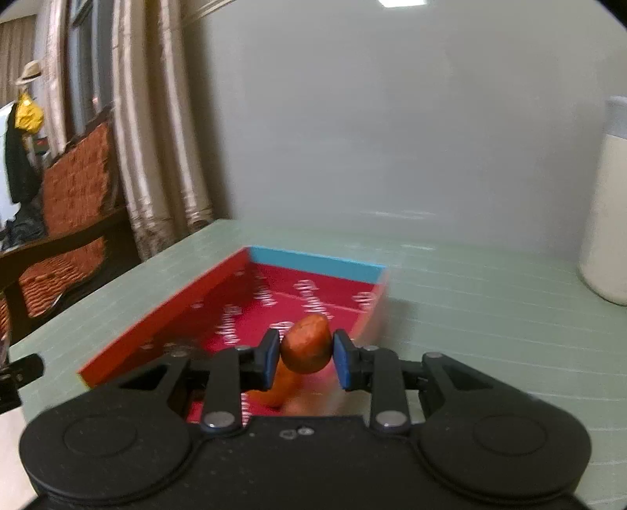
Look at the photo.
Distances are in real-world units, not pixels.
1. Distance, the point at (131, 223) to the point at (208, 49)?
Somewhere around 49.1 cm.
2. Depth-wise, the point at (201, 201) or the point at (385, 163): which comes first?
I'd say the point at (385, 163).
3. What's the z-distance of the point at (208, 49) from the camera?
Depth: 52.8 cm.
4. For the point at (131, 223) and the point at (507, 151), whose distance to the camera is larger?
The point at (131, 223) is deeper.
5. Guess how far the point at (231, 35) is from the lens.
The camera is 48.4 cm from the point at (231, 35).
